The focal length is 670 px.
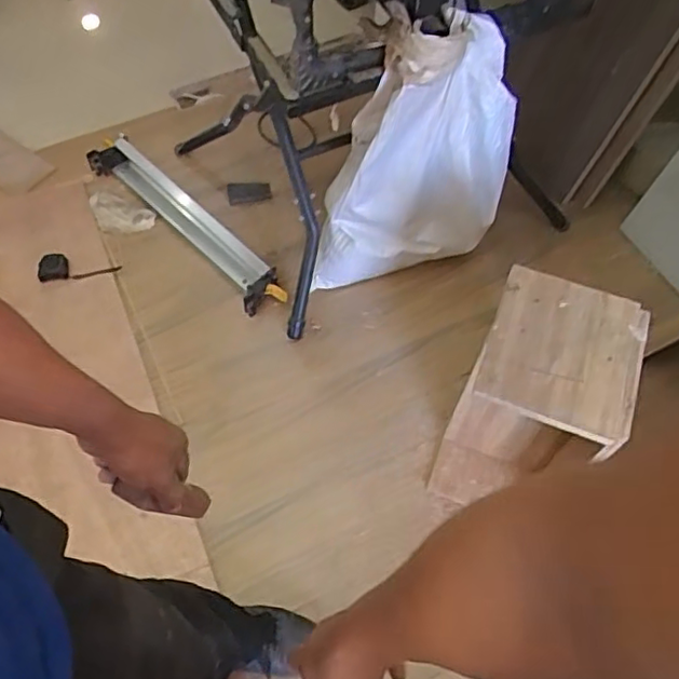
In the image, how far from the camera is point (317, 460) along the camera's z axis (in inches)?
55.78

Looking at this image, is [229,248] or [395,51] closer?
[395,51]

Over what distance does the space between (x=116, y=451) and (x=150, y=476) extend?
39 mm

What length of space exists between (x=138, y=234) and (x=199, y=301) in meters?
0.262

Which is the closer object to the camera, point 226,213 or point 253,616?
point 253,616

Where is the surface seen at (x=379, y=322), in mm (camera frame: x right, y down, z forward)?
(90, -40, 1528)

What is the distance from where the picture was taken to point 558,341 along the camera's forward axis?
103.1 cm

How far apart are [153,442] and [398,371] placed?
3.067 ft

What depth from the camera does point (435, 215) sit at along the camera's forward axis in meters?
1.371

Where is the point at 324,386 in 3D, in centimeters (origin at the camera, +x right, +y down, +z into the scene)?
(-3.4, 10.4, 148.6)

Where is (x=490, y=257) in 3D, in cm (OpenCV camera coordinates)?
(37.9, -20.7, 170.4)

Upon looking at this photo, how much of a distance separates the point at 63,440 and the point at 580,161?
136.6cm

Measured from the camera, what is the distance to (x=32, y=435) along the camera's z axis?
1281 millimetres

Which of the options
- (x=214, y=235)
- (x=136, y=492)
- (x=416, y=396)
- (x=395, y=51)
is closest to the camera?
(x=136, y=492)

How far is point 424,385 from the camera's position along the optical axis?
1.471m

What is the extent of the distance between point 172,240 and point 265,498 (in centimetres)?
68.4

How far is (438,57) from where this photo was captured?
3.471 feet

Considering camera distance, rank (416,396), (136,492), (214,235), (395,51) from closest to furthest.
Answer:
(136,492) < (395,51) < (416,396) < (214,235)

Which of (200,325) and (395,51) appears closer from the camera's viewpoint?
(395,51)

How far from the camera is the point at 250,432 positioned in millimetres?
1437

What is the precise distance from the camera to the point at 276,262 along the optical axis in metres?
1.622

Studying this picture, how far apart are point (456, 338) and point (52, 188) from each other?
1.126m

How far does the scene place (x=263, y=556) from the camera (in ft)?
4.279
